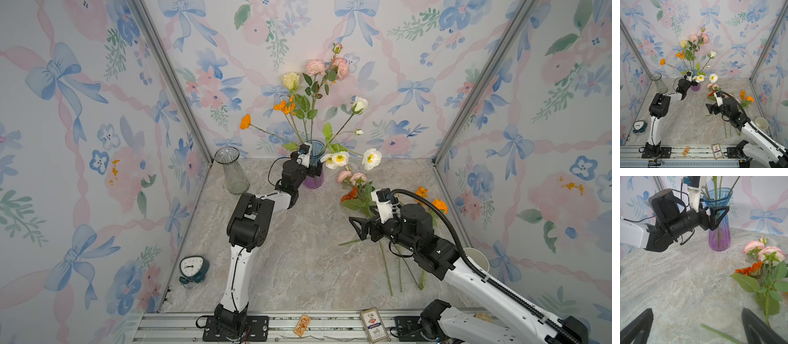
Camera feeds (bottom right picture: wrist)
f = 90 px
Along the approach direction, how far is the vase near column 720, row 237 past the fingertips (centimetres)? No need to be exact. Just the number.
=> 35
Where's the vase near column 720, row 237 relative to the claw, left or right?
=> right
